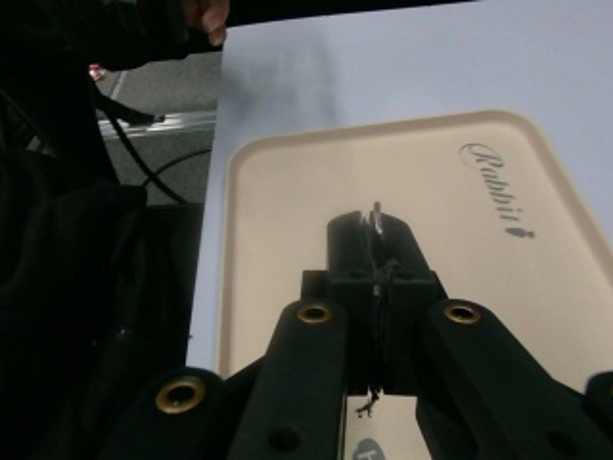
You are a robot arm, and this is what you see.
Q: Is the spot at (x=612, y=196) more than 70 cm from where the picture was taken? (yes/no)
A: no
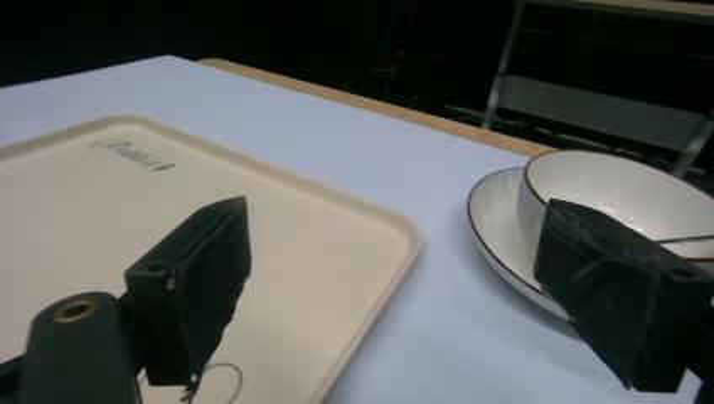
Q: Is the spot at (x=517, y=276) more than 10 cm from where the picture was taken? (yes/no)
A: yes
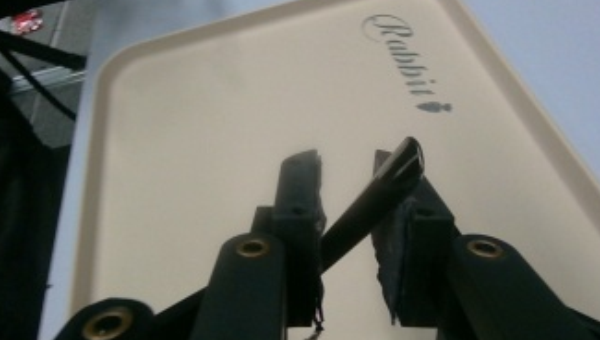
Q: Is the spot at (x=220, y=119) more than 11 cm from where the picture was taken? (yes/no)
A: yes
